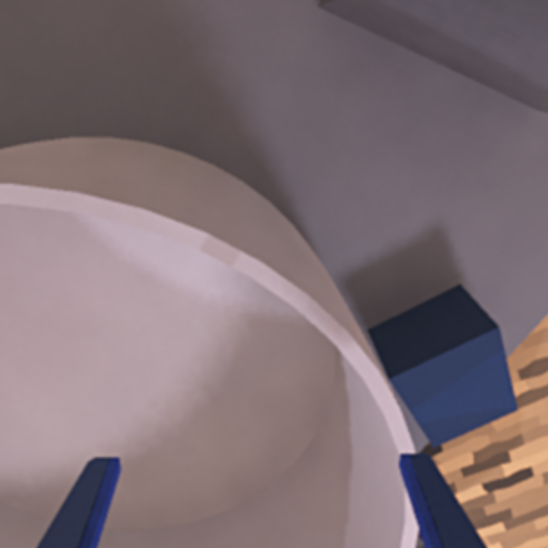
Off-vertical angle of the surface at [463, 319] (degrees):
0
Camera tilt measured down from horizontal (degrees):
65
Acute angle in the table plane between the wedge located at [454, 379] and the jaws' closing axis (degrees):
61
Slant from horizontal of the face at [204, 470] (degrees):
0
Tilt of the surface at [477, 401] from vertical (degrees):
66
